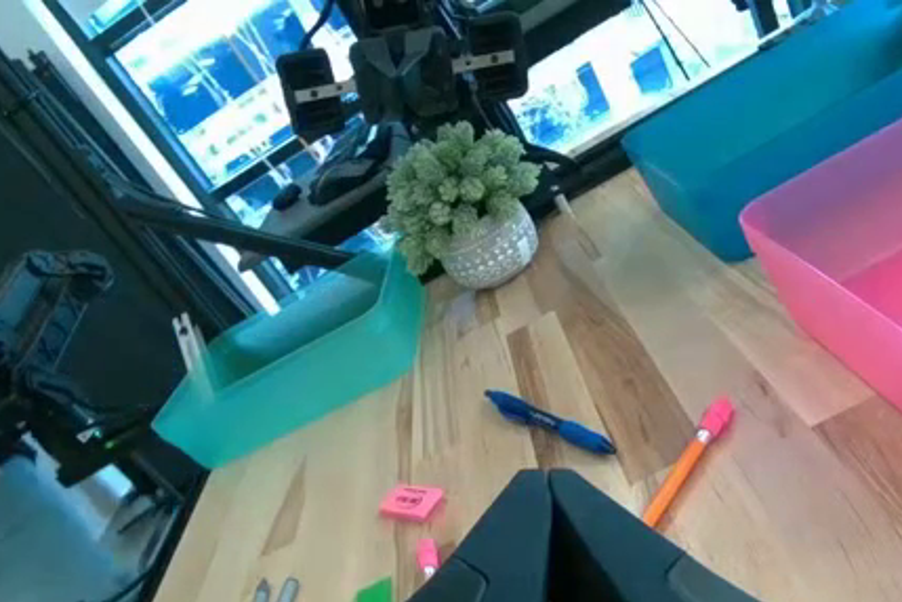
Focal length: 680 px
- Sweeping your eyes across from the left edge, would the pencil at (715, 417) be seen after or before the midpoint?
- After.
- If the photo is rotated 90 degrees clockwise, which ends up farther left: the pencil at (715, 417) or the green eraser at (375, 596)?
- The green eraser.
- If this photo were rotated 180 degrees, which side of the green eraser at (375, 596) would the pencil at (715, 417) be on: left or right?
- Left.
